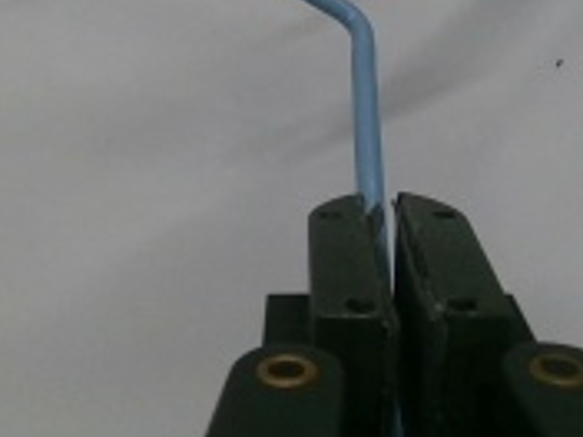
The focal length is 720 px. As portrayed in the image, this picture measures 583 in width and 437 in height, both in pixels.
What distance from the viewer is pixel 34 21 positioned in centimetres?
18.9

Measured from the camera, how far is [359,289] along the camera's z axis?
8.2cm

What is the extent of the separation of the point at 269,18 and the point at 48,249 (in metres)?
0.078

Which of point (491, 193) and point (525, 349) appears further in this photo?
point (491, 193)

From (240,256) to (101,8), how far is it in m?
0.082

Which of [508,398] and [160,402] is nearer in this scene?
[508,398]

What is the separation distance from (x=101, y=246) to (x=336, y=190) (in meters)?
0.053

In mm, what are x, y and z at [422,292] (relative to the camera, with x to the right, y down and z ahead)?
(15, 8, 82)

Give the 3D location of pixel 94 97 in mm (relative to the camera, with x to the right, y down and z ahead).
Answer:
(-48, -29, 176)

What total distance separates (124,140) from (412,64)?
0.231 ft

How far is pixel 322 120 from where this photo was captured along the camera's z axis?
166 mm

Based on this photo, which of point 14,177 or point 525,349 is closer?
point 525,349

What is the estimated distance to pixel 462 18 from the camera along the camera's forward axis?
0.576 feet

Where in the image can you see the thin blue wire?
(375, 173)

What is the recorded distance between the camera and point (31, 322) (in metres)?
0.152

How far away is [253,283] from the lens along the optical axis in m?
0.150

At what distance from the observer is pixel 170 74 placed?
0.177 meters

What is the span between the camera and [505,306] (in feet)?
0.253
